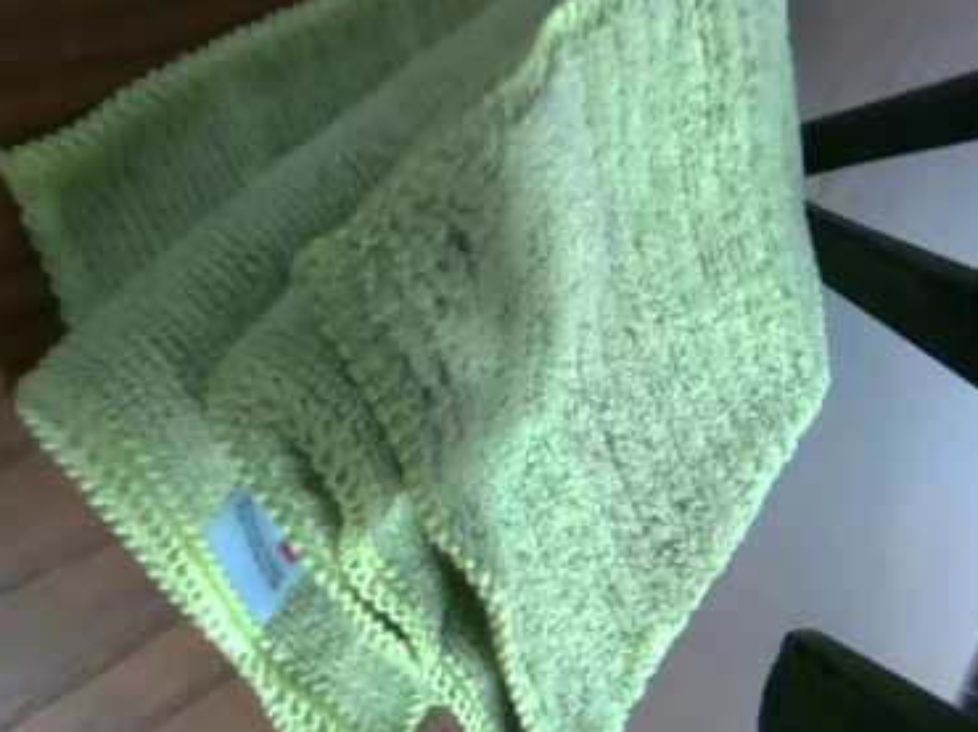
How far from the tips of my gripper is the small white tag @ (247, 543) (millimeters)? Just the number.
22

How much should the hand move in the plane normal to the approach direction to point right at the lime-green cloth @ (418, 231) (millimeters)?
right 8, up 42

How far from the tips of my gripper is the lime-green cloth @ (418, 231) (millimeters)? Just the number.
51

